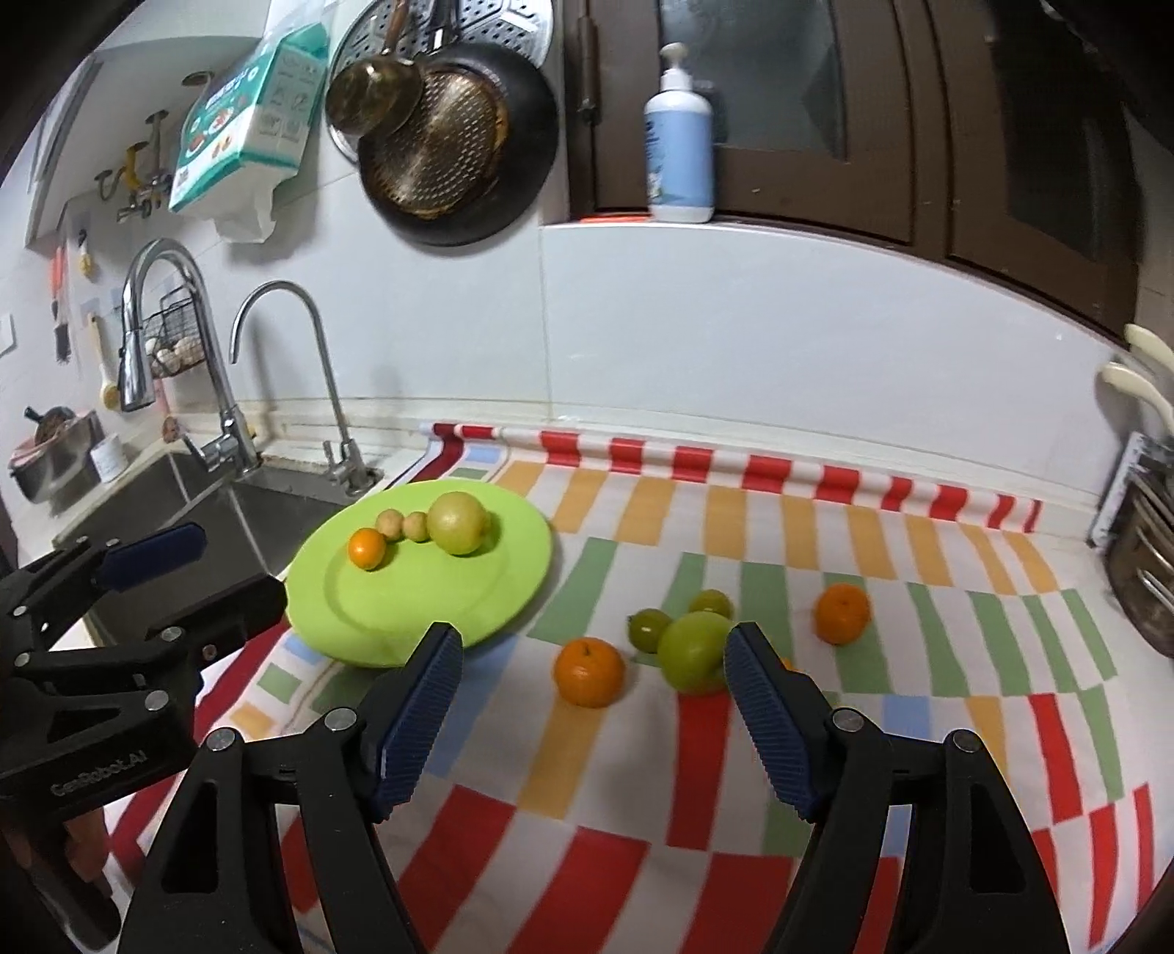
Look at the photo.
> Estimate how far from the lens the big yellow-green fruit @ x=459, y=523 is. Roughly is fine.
0.33 metres.
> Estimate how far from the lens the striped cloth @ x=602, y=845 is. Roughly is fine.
0.17 metres.
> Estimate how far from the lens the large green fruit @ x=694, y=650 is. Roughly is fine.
0.23 metres.
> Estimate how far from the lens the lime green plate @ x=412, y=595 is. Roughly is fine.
0.32 metres.
